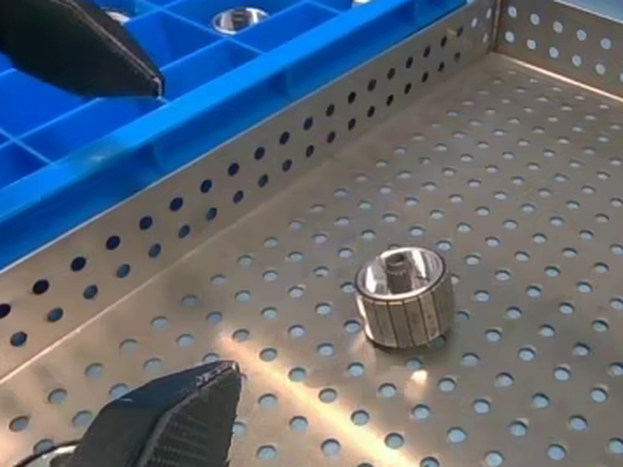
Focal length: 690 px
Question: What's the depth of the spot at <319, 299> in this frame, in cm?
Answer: About 30.3 cm

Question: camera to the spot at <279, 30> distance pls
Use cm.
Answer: About 42.3 cm

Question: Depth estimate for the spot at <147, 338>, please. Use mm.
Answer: About 294 mm

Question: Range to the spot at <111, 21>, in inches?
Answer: About 9.2 in

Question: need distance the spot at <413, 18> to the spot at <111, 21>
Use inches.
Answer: About 8.4 in

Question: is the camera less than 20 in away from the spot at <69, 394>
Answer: Yep

